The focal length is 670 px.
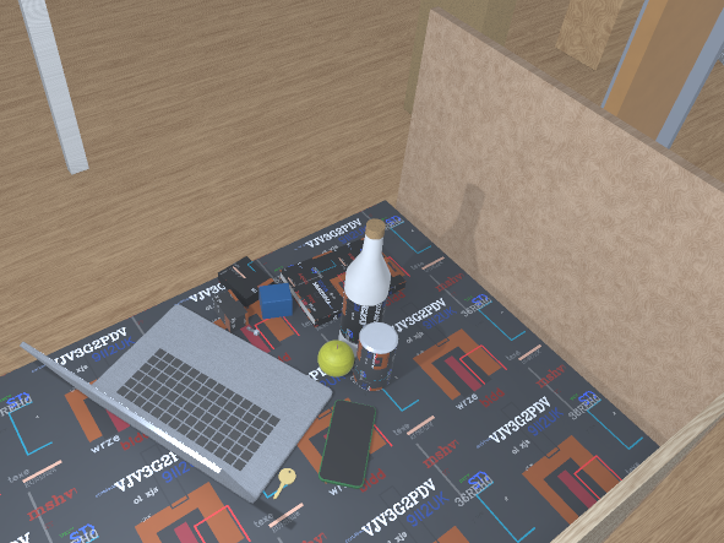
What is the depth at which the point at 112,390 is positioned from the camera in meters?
1.123

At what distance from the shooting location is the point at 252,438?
108.9 centimetres

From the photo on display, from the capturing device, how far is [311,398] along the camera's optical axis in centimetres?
115.1

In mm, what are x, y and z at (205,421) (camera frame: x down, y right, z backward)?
(249, -262, -1101)

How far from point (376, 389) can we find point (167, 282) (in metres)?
1.168

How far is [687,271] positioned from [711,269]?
0.038 m

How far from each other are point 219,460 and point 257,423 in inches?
3.44

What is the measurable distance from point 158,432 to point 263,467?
25.0 centimetres

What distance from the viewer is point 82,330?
1973mm

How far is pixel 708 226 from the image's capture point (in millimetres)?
985

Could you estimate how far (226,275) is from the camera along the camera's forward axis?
4.276ft

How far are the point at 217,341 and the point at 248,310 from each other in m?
0.098

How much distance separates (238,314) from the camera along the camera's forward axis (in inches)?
48.29

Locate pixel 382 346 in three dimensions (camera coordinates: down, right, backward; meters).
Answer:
(0.124, 0.033, -1.105)

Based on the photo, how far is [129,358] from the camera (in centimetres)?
117.0

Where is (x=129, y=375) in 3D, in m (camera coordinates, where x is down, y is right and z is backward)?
(0.182, -0.407, -1.146)

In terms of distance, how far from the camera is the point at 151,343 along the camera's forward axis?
119.5 cm
